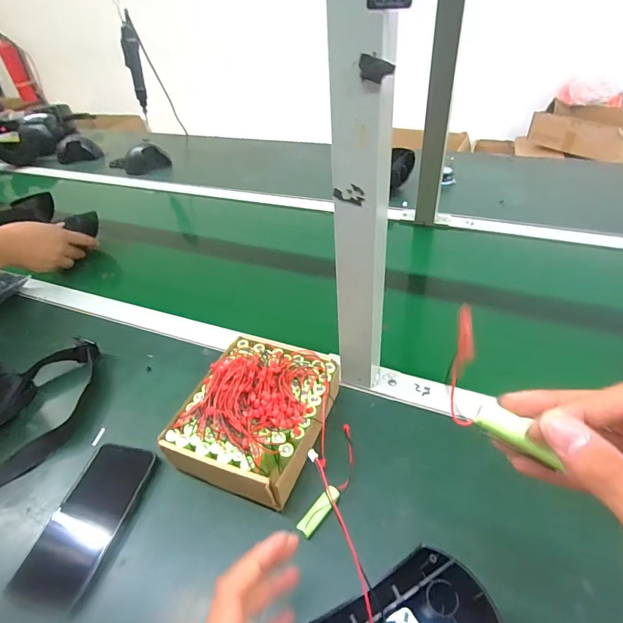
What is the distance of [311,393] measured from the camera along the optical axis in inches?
16.77

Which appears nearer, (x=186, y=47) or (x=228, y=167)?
(x=186, y=47)

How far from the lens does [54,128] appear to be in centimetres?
139.9

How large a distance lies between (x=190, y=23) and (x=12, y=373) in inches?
45.40

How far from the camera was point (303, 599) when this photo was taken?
13.55 inches

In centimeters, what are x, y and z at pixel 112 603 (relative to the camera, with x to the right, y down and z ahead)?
(-17.4, 25.6, 34.9)

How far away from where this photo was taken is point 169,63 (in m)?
1.202

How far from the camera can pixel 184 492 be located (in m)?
0.399

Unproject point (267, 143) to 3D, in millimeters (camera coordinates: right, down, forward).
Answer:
(-175, -663, 1570)

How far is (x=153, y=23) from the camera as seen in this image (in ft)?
3.641

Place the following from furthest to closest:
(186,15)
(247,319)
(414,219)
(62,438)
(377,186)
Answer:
(247,319) → (186,15) → (414,219) → (62,438) → (377,186)

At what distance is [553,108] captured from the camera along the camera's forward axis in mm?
1696

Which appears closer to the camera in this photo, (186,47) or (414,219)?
(414,219)

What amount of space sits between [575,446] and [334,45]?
278 millimetres

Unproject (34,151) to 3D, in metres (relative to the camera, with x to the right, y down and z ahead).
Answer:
(-0.848, -0.489, 1.221)

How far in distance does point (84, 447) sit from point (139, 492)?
105 mm

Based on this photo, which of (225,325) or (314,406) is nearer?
(314,406)

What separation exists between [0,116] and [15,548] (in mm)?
1610

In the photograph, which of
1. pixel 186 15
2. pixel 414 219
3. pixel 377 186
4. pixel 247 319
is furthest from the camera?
pixel 247 319

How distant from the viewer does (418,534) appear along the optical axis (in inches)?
14.12

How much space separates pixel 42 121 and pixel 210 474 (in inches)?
59.23

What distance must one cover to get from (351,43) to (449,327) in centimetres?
74.7

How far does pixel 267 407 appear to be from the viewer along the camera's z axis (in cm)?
39.4
